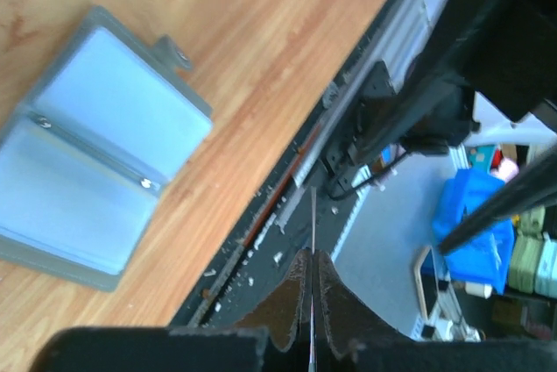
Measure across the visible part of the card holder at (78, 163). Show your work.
Actual span ≈ 15.5 cm
Edges: (19, 264), (149, 46)
Apparent span = √((149 - 19)² + (264 - 46)²) = 254 px
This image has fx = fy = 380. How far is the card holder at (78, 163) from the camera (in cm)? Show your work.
Distance = focal length · actual span / apparent span = 380 · 15.5 / 254 = 23.2 cm
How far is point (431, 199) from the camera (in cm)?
75.5
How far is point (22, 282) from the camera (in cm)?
22.4
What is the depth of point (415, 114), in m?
0.159
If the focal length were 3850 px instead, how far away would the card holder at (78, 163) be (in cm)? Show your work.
Distance = focal length · actual span / apparent span = 3850 · 15.5 / 254 = 234.9 cm
